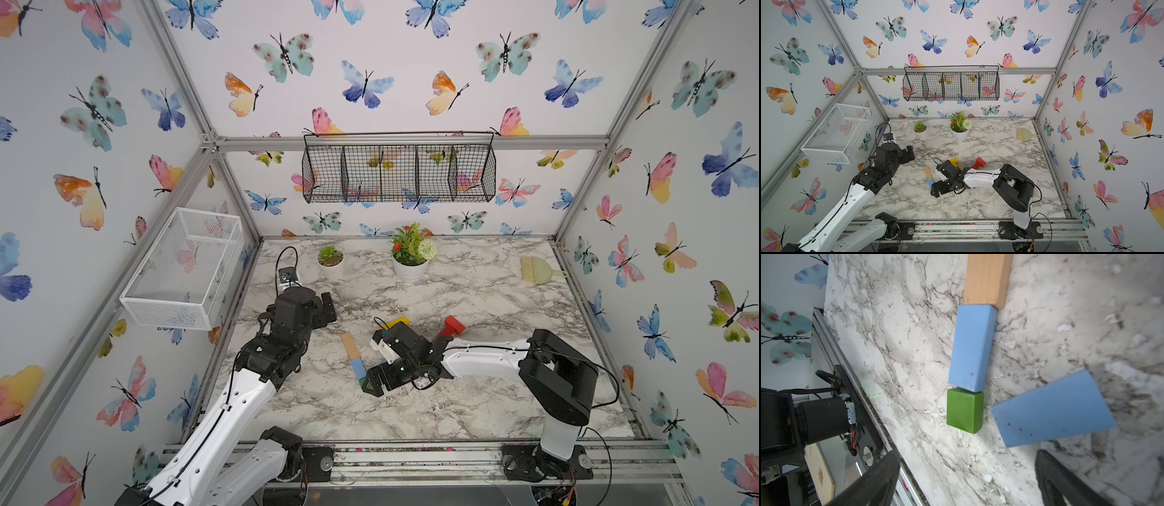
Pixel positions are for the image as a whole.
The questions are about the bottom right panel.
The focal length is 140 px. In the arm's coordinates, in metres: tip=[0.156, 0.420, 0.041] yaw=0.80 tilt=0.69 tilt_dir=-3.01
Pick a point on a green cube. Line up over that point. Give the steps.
Green cube: at (965, 409)
Going straight down, the gripper lands at: (986, 438)
Gap right in the image ≈ -0.011 m
Gap up in the image ≈ 0.026 m
Image right, in the arm's axes = (cos(yaw), sin(yaw)) = (cos(0.80), sin(0.80)) = (0.697, 0.717)
Image up, in the arm's axes = (-sin(yaw), cos(yaw)) = (-0.717, 0.697)
Move = gap right × image right + gap up × image up = -0.011 × (0.697, 0.717) + 0.026 × (-0.717, 0.697) = (-0.026, 0.010) m
New position = tip + move = (0.156, 0.420) + (-0.026, 0.010) = (0.130, 0.430) m
Distance to move = √((-0.026)² + 0.010²) = 0.028 m
Lined up before moving (within 0.02 m)? 0.028 ≥ 0.02, so no
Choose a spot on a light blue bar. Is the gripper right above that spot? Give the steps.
Light blue bar: at (973, 348)
Going straight down, the gripper lands at: (986, 438)
Gap right in the image ≈ -0.004 m
Gap up in the image ≈ 0.071 m
Image right, in the arm's axes = (cos(yaw), sin(yaw)) = (cos(0.80), sin(0.80)) = (0.697, 0.717)
Image up, in the arm's axes = (-sin(yaw), cos(yaw)) = (-0.717, 0.697)
Move = gap right × image right + gap up × image up = -0.004 × (0.697, 0.717) + 0.071 × (-0.717, 0.697) = (-0.054, 0.047) m
New position = tip + move = (0.156, 0.420) + (-0.054, 0.047) = (0.102, 0.467) m
Distance to move = √((-0.054)² + 0.047²) = 0.072 m
Lined up (within 0.02 m)? 0.072 ≥ 0.02, so no
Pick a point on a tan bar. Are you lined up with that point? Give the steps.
Tan bar: at (987, 278)
Going straight down, the gripper lands at: (986, 438)
Gap right in the image ≈ 0.008 m
Gap up in the image ≈ 0.115 m
Image right, in the arm's axes = (cos(yaw), sin(yaw)) = (cos(0.80), sin(0.80)) = (0.697, 0.717)
Image up, in the arm's axes = (-sin(yaw), cos(yaw)) = (-0.717, 0.697)
Move = gap right × image right + gap up × image up = 0.008 × (0.697, 0.717) + 0.115 × (-0.717, 0.697) = (-0.077, 0.086) m
New position = tip + move = (0.156, 0.420) + (-0.077, 0.086) = (0.079, 0.506) m
Distance to move = √((-0.077)² + 0.086²) = 0.115 m
Lined up (within 0.02 m)? 0.115 ≥ 0.02, so no
